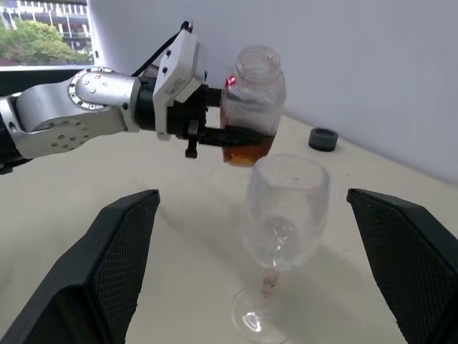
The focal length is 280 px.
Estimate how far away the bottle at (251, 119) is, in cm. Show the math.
Physical size ≈ 12.1 cm
Edge pixels: (249, 166), (255, 45)
Apparent size = √((255 − 249)² + (166 − 45)²) = 121 px
Distance = focal length × physical size ÷ apparent size = 280 × 12.1 ÷ 121 = 28.0 cm
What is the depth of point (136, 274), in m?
0.08
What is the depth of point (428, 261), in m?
0.06
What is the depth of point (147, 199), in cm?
9.2
